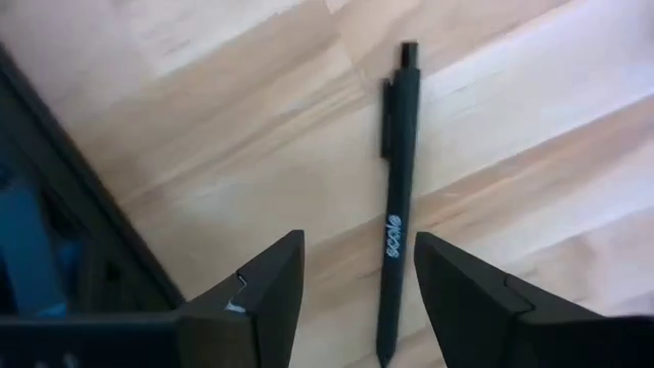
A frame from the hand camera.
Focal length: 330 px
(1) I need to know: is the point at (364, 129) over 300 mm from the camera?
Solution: No.
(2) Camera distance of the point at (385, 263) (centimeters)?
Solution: 14.6 cm.
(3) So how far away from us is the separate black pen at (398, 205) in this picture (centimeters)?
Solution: 13.5 cm.
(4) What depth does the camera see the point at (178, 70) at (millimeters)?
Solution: 127 mm.
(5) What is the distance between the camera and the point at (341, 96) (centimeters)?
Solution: 12.8 cm.
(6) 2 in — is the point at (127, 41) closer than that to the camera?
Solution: No.
